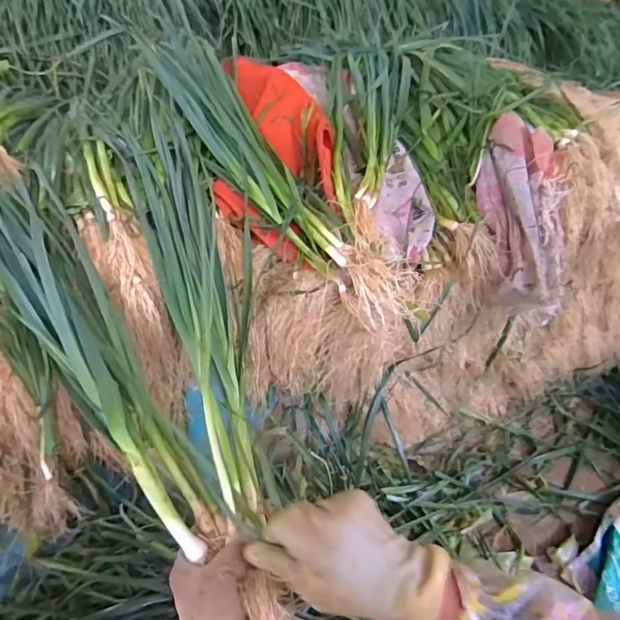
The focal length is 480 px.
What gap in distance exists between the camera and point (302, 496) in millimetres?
781

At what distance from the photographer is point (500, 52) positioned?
5.571 feet

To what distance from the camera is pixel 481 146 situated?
2.587ft

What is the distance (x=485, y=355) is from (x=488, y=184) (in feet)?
1.28

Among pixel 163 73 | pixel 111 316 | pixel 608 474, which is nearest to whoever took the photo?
pixel 111 316

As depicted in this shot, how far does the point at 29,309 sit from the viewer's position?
1.793 ft

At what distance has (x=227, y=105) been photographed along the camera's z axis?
0.73 metres

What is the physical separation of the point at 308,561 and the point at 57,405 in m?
0.37

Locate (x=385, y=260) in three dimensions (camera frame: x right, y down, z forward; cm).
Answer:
(9.1, -5.9, 57.7)

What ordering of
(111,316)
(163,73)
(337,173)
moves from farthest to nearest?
1. (163,73)
2. (337,173)
3. (111,316)

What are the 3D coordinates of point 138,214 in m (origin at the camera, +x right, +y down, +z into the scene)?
(-0.226, -0.126, 0.630)

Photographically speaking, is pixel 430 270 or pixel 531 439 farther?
pixel 531 439

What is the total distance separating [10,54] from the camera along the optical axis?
123.1 cm

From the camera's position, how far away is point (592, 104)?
3.130 ft

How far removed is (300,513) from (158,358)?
30.1 cm

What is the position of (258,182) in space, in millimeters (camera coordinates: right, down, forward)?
(-71, -176, 663)

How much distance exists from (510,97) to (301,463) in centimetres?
72.6

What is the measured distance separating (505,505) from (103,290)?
859 mm

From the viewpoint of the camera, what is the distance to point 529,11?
1.69 m

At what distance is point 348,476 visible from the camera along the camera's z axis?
81.7 cm

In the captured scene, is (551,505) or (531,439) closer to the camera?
(551,505)

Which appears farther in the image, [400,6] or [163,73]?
[400,6]

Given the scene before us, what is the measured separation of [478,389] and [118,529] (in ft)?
2.48
